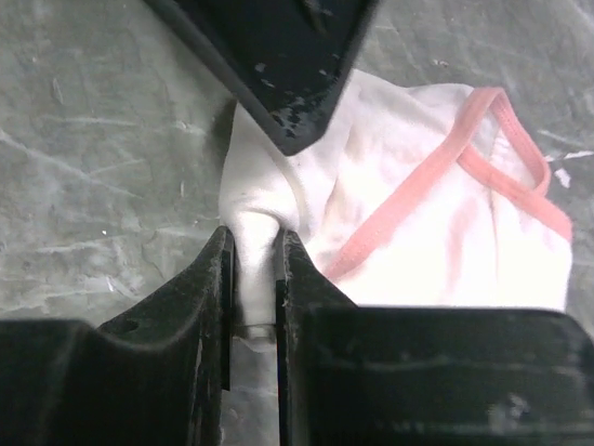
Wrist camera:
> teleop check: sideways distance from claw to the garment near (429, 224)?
6.0 centimetres to the right.
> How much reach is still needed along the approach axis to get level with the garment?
Around 1.7 centimetres.
